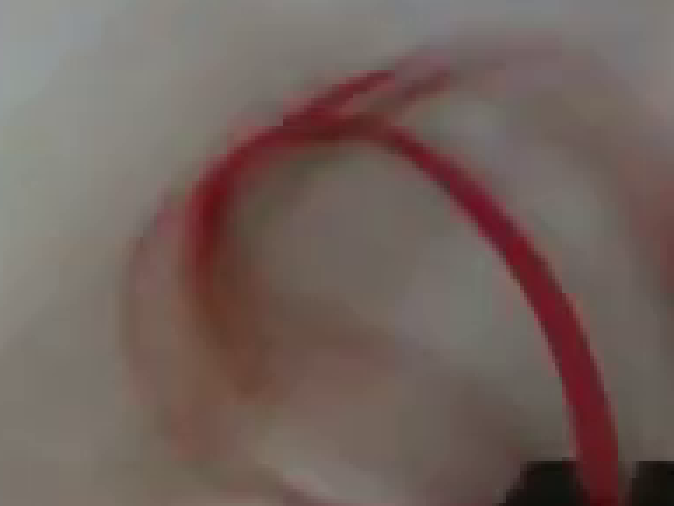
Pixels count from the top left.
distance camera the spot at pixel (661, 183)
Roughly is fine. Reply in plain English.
That's 10 cm.
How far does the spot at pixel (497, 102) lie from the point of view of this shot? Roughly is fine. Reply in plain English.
It's roughly 11 cm from the lens.
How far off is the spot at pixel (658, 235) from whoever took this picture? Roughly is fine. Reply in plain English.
10 cm from the camera.
